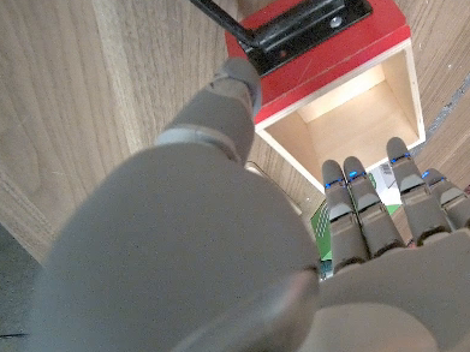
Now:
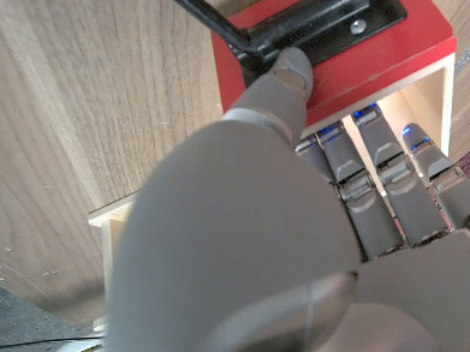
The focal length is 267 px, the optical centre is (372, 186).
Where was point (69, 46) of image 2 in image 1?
[146, 60]
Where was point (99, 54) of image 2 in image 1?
[166, 67]
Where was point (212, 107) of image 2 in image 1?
hidden
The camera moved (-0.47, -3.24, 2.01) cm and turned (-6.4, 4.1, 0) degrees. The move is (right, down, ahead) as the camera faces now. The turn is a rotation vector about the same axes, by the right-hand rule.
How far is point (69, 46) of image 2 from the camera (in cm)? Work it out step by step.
Same point in image 1: (146, 60)
Lens distortion: small, but non-square pixels can throw off triangulation
Depth ≈ 15.8 cm
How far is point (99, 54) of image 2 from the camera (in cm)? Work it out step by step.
Same point in image 1: (166, 67)
Lens distortion: small, but non-square pixels can throw off triangulation
Depth ≈ 16.8 cm
